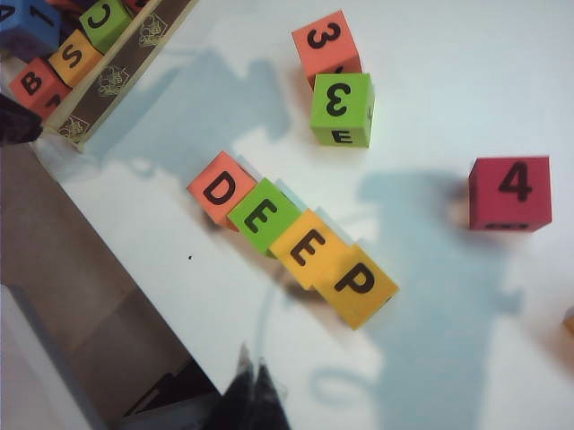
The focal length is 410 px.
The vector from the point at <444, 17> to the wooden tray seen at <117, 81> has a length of thirty-six centimetres.
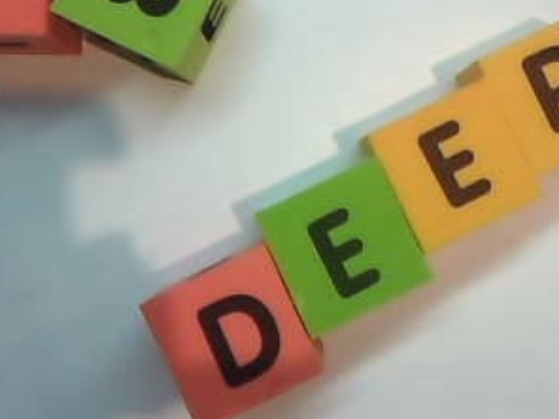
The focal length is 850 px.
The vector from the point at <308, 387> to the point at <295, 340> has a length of six centimetres.
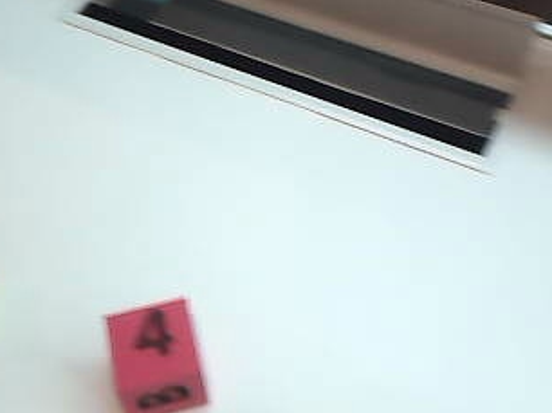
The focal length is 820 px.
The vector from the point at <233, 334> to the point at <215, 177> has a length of thirteen centimetres.
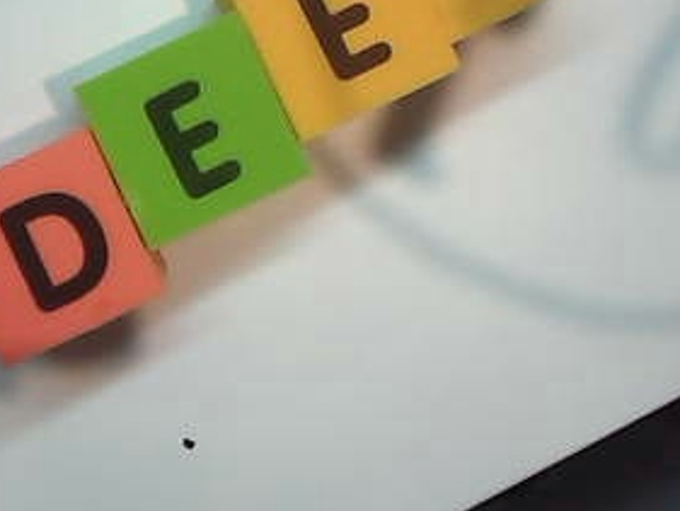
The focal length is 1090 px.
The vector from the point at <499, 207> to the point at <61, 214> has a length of fifteen centimetres.
